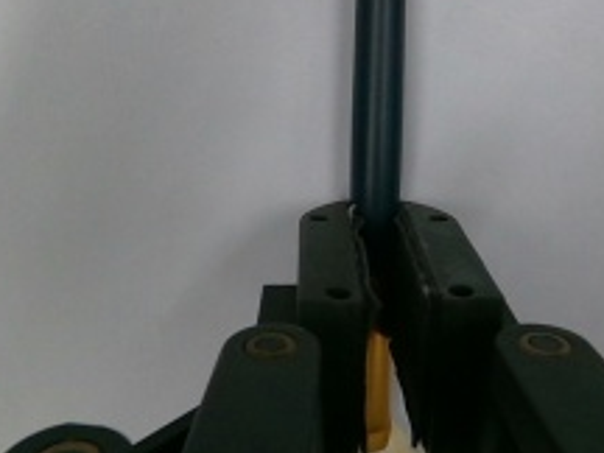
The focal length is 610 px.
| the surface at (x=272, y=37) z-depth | 100 mm |
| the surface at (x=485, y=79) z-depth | 100 mm |
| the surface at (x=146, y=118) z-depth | 104 mm |
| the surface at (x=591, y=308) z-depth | 107 mm |
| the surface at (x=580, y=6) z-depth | 96 mm |
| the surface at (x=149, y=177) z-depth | 106 mm |
